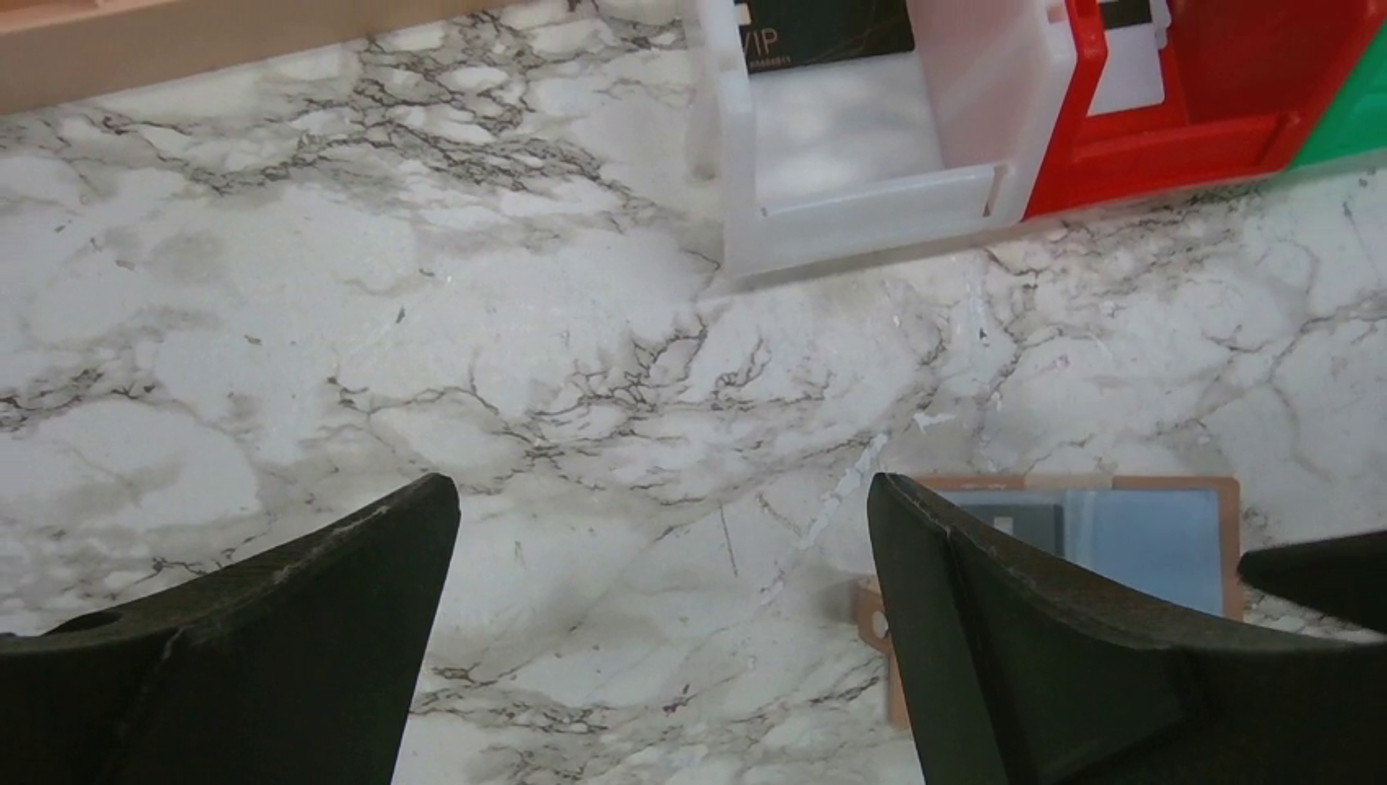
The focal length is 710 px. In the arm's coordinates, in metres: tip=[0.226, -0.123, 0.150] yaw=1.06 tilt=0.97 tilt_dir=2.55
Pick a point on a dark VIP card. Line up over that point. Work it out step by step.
Dark VIP card: at (802, 33)
Spot straight below the gripper: (638, 478)
Error right in the picture ~ 0.066 m
Error up in the picture ~ 0.186 m
Picture right, in the arm's axes = (cos(yaw), sin(yaw)) = (cos(1.06), sin(1.06)) = (0.489, 0.872)
Picture up, in the arm's axes = (-sin(yaw), cos(yaw)) = (-0.872, 0.489)
Move = error right * picture right + error up * picture up = 0.066 * (0.489, 0.872) + 0.186 * (-0.872, 0.489) = (-0.130, 0.149) m
New position = tip + move = (0.226, -0.123) + (-0.130, 0.149) = (0.096, 0.026) m
Distance to move = sqrt((-0.130)**2 + 0.149**2) = 0.198 m
Lined up before the move (within 0.02 m)? 0.198 >= 0.02, so no
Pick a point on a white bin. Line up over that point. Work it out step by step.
White bin: at (874, 154)
Spot straight below the gripper: (638, 478)
Error right in the picture ~ 0.098 m
Error up in the picture ~ 0.136 m
Picture right, in the arm's axes = (cos(yaw), sin(yaw)) = (cos(1.06), sin(1.06)) = (0.489, 0.872)
Picture up, in the arm's axes = (-sin(yaw), cos(yaw)) = (-0.872, 0.489)
Move = error right * picture right + error up * picture up = 0.098 * (0.489, 0.872) + 0.136 * (-0.872, 0.489) = (-0.071, 0.152) m
New position = tip + move = (0.226, -0.123) + (-0.071, 0.152) = (0.155, 0.029) m
Distance to move = sqrt((-0.071)**2 + 0.152**2) = 0.168 m
Lined up before the move (within 0.02 m)? 0.168 >= 0.02, so no
